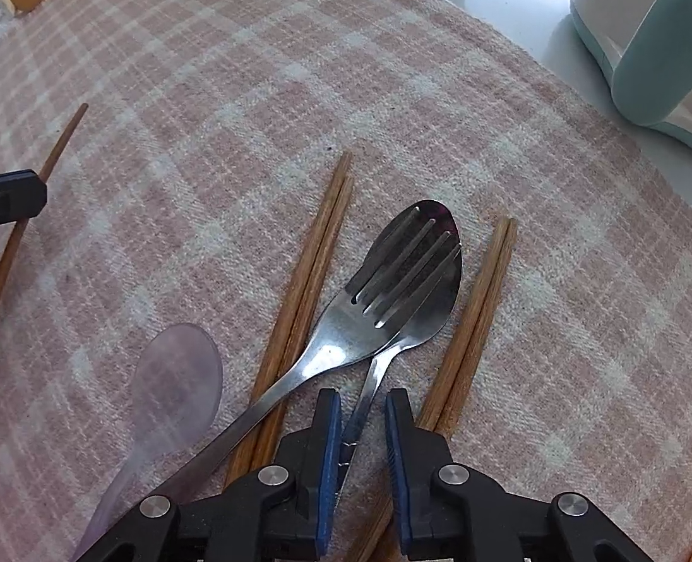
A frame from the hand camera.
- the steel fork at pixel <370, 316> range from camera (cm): 13.0
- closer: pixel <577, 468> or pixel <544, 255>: pixel <577, 468>
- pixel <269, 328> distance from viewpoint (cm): 13.3
